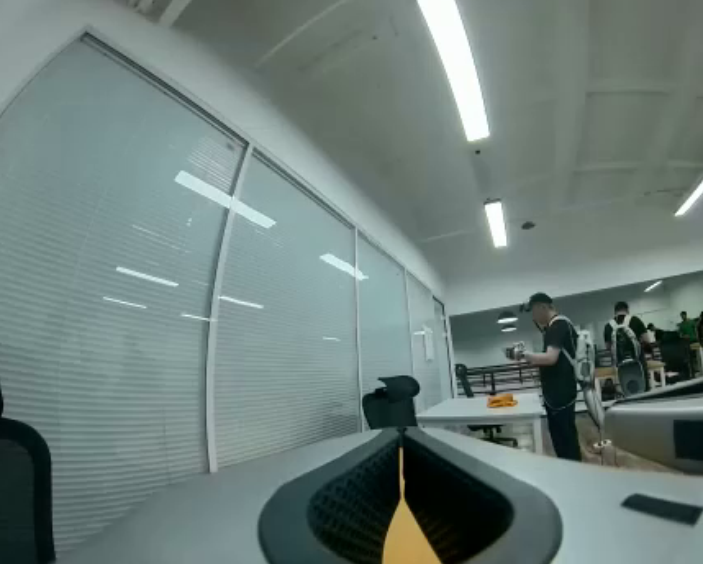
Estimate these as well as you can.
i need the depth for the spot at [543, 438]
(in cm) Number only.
226.1
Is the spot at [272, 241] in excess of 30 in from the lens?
Yes.
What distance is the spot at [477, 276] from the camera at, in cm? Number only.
459.9
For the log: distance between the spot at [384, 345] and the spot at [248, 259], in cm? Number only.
143.4
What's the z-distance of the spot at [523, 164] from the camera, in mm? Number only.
2863
